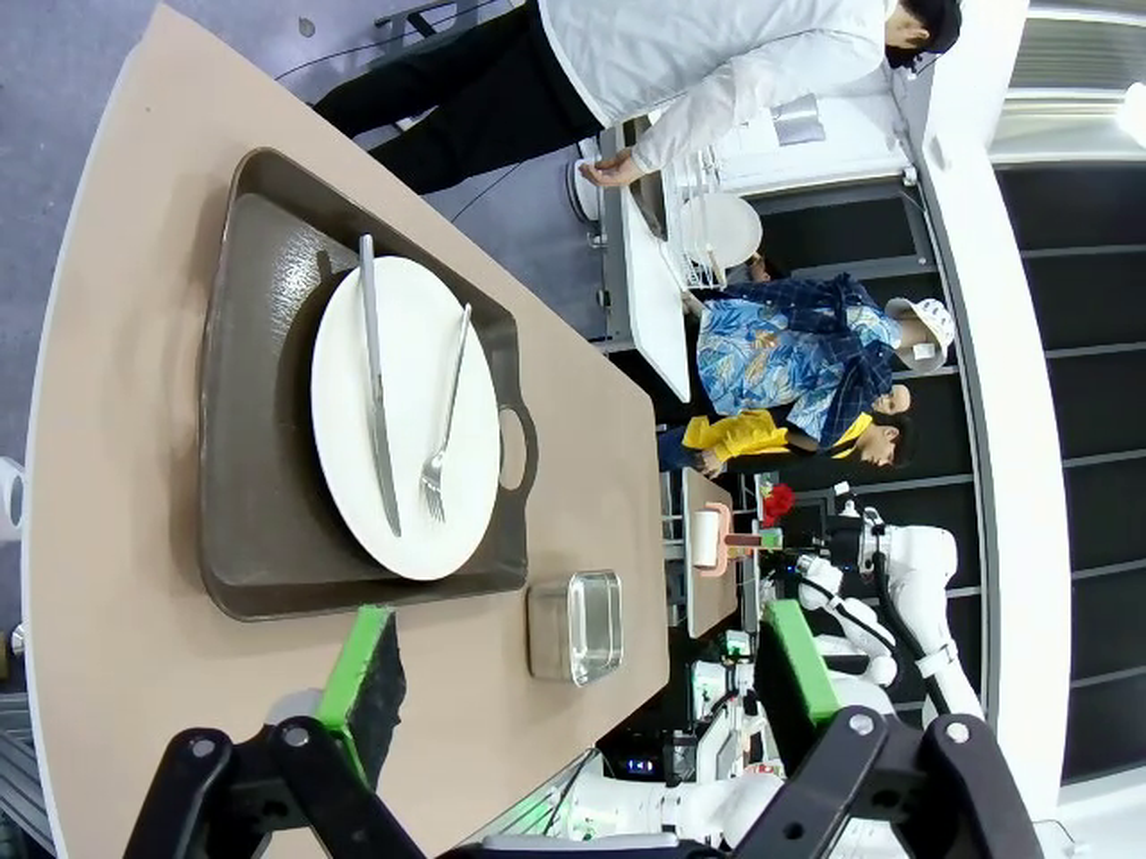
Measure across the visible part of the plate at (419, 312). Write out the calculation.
True size ≈ 25.0 cm
Edges: (378, 258), (432, 578)
Size in the image = √((432 - 378)² + (578 - 258)²) = 325 px
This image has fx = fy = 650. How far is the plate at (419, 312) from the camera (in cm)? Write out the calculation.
Depth = focal length · true size / size in the image = 650 · 25.0 / 325 = 50.0 cm
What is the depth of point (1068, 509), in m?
3.445
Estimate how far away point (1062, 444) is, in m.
3.519
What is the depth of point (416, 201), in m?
0.563
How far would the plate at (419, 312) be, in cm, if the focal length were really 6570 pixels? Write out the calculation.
Depth = focal length · true size / size in the image = 6570 · 25.0 / 325 = 505.4 cm
